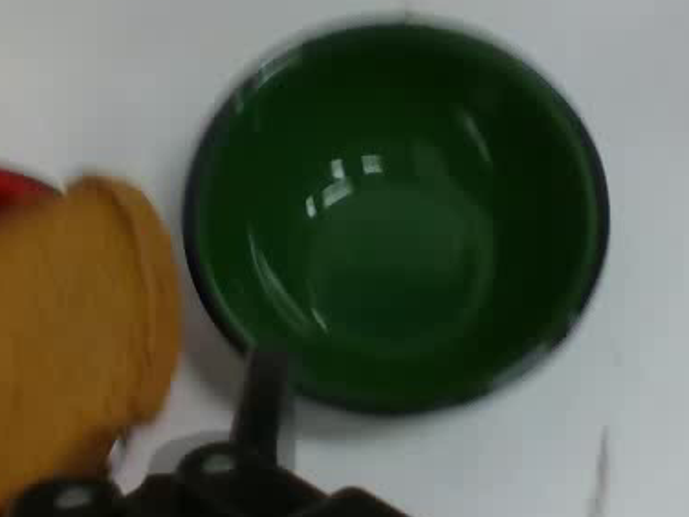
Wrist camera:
estimated depth of the spot at pixel <557, 8> (centimeters): 49.2
estimated depth of the toast near <35, 345> (centimeters): 39.4
estimated depth of the green bowl near <398, 213> (centimeters): 43.9
estimated depth of the spot at pixel <404, 171> (centimeters): 44.3
